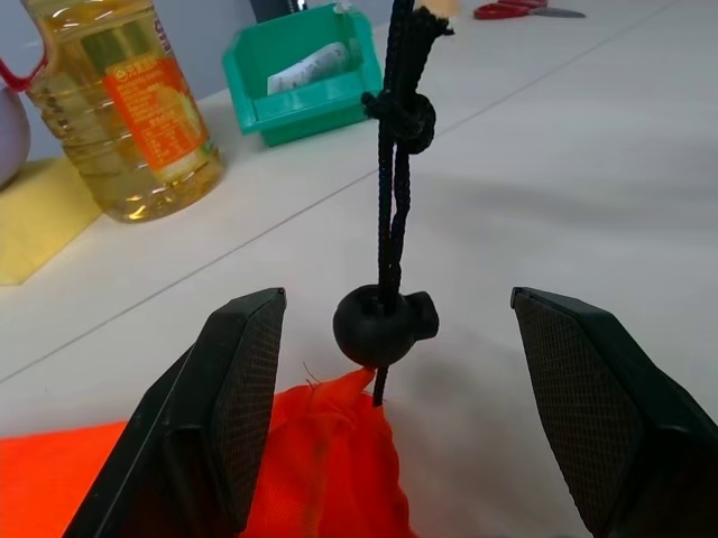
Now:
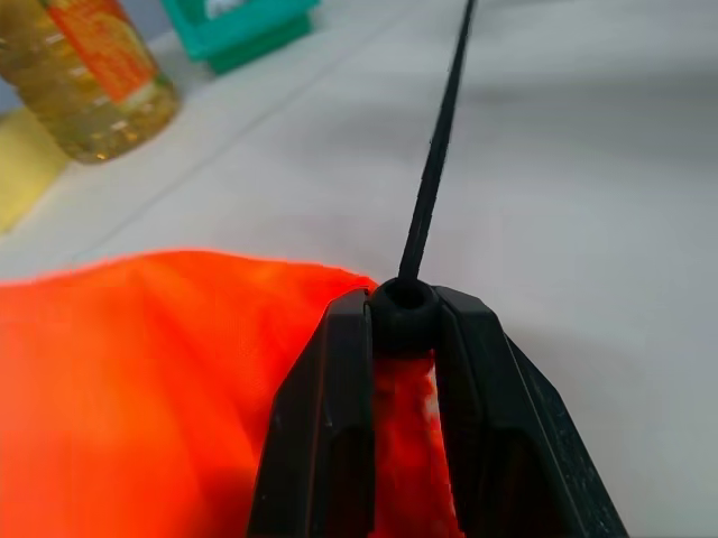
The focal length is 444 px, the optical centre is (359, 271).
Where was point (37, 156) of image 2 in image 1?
[70, 207]
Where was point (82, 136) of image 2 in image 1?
[119, 197]
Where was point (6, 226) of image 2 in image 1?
[19, 279]
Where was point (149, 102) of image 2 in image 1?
[191, 170]
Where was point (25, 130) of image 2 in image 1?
[64, 181]
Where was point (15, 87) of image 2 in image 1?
[61, 142]
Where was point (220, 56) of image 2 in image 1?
[273, 131]
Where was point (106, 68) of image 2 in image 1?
[151, 137]
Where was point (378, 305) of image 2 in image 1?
on the gripper
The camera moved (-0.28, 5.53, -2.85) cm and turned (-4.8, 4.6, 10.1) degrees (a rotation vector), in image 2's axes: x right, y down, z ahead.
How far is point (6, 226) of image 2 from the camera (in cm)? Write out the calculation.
Match in image 1: (19, 279)
Lens distortion: too large to triangulate
Estimated depth ≈ 30.4 cm
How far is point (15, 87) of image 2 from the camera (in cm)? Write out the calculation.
Match in image 1: (61, 142)
Lens distortion: too large to triangulate
Estimated depth ≈ 30.5 cm
